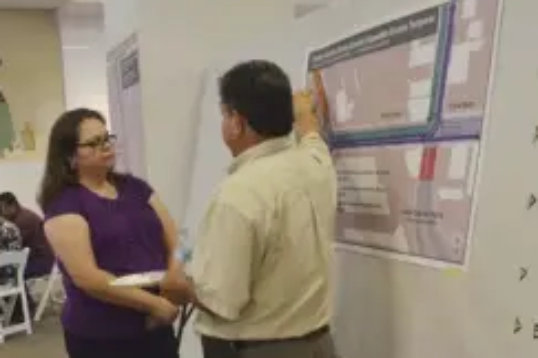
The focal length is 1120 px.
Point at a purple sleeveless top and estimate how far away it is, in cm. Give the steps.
Position in the image: (111, 253)
Opposite edges: (100, 337), (122, 177)
Size in the image = √((122 − 100)² + (337 − 177)²) = 162 px
Actual size ≈ 47.7 cm
Distance from the camera = focal length × actual size / size in the image = 1120 × 47.7 / 162 = 329.8 cm
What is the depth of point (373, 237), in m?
3.033
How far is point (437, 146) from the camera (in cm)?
274.3
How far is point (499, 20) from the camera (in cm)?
254.9
